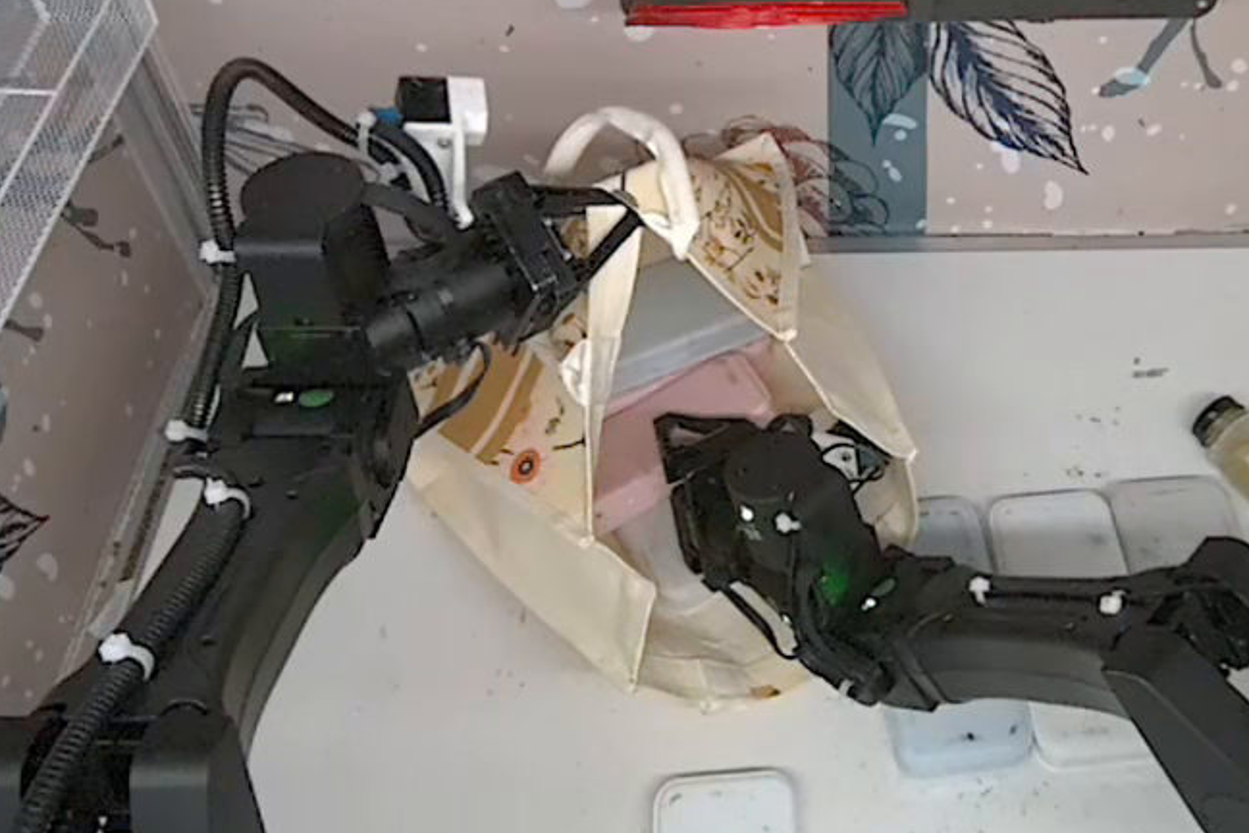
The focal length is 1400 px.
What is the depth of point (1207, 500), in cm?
104.4
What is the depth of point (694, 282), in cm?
80.1
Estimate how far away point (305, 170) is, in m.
0.664
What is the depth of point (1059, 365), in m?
1.146
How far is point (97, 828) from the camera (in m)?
0.492
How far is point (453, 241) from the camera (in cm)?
73.4
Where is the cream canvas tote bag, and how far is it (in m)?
(511, 432), 0.881 m
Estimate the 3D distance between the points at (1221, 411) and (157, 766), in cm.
81.4
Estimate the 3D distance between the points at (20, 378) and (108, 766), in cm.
59.9
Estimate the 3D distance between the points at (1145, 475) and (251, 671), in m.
0.719
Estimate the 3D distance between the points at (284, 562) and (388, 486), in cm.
11.0
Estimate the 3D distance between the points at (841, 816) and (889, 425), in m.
0.255
